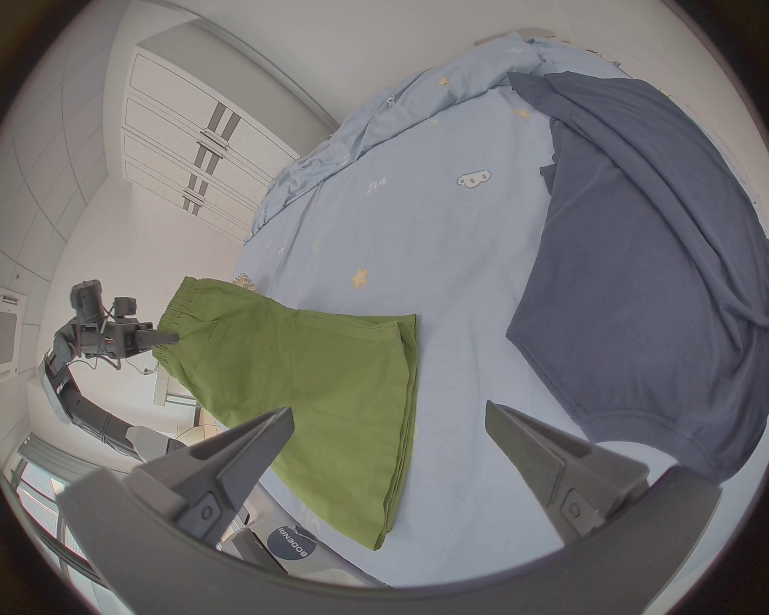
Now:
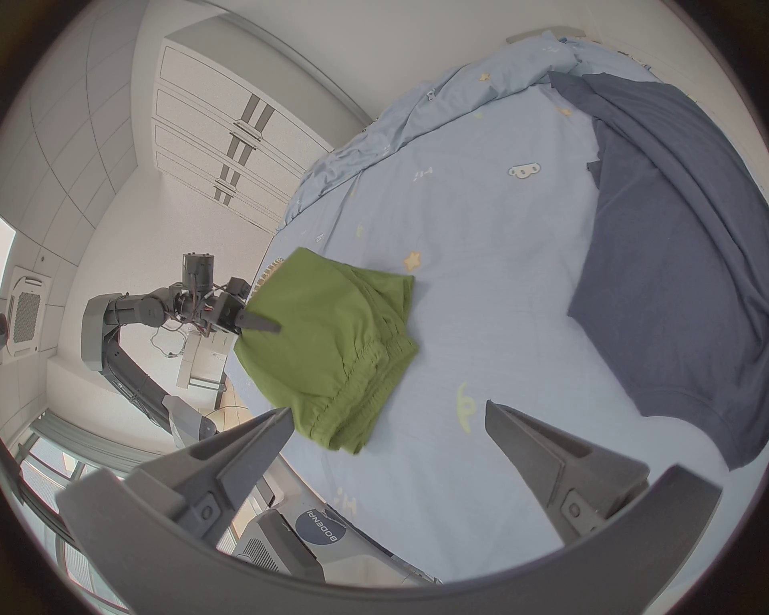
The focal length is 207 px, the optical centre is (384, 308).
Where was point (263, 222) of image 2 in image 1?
[233, 232]
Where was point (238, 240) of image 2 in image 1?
[208, 251]
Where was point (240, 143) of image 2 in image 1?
[207, 152]
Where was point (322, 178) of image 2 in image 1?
[286, 188]
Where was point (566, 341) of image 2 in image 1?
[507, 364]
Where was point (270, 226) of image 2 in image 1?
[239, 235]
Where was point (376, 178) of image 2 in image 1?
[335, 189]
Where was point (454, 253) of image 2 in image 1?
[399, 270]
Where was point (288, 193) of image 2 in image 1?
[256, 201]
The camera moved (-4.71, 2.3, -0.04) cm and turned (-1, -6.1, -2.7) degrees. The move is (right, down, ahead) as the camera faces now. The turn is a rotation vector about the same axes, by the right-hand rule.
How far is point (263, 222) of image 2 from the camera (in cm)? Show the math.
Same point in image 1: (233, 232)
Lens distortion: too large to triangulate
Depth ≈ 209.3 cm
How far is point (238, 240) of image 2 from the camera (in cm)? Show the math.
Same point in image 1: (208, 251)
Lens distortion: too large to triangulate
Depth ≈ 219.8 cm
